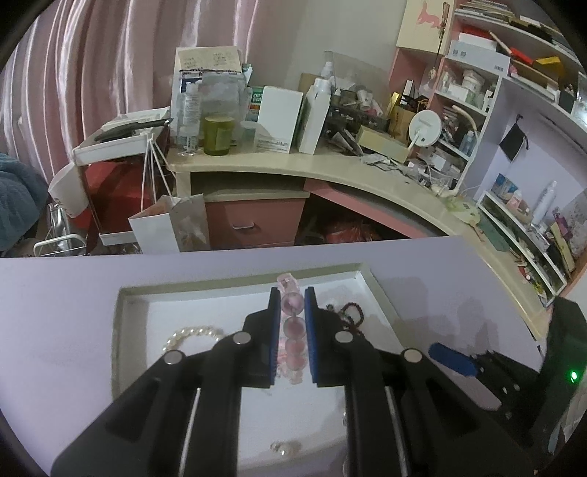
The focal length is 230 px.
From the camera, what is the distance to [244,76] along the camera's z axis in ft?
1.77

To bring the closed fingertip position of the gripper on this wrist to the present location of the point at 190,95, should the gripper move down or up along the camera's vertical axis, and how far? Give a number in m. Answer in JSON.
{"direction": "up", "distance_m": 0.368}

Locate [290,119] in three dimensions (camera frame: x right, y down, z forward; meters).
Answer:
(-0.007, -0.335, 0.564)

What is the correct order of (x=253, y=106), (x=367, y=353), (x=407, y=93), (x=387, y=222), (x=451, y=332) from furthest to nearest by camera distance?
(x=407, y=93)
(x=387, y=222)
(x=253, y=106)
(x=451, y=332)
(x=367, y=353)

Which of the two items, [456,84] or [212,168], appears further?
[456,84]

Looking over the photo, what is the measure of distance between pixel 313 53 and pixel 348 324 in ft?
3.20

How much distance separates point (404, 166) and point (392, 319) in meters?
0.73

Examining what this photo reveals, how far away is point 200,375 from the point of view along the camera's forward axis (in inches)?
2.41

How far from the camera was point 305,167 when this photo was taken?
0.59 m

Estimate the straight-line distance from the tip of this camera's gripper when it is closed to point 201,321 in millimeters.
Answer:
133

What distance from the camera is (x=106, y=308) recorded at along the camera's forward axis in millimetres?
185

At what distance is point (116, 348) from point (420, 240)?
51.8 centimetres

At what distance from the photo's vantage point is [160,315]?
0.20 m

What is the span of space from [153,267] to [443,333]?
0.41 meters

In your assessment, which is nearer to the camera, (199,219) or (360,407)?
(360,407)

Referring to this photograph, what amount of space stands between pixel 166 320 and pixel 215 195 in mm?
423

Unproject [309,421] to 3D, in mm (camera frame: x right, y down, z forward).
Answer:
(16, 166, 157)

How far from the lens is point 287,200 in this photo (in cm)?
66.9

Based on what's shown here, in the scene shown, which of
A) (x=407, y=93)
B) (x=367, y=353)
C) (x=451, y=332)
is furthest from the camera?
(x=407, y=93)

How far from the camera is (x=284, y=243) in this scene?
798 mm

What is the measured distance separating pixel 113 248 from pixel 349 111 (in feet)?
3.17

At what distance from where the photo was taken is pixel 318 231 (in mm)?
1006

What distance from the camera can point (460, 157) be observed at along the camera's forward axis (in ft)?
2.22

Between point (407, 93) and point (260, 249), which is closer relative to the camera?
point (260, 249)

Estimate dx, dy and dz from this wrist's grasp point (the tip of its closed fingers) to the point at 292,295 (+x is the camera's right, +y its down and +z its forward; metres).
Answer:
(0.001, -0.003, -0.004)

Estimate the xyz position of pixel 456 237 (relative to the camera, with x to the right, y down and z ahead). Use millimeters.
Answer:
(427, -4, 474)

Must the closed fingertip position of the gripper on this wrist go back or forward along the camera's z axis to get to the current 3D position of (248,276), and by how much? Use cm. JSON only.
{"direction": "forward", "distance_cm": 10.9}
